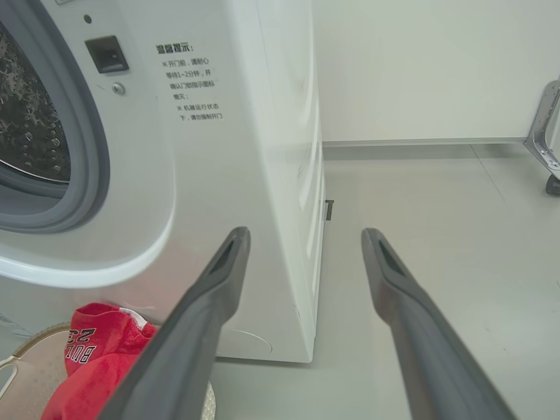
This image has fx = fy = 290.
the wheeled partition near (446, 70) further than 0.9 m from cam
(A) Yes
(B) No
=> (B)
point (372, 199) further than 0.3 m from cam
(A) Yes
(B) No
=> (A)
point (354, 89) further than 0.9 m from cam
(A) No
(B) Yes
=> (A)
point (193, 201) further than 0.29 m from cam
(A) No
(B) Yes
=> (A)
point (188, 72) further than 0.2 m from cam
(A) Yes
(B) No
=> (B)
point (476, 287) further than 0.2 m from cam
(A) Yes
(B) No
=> (A)
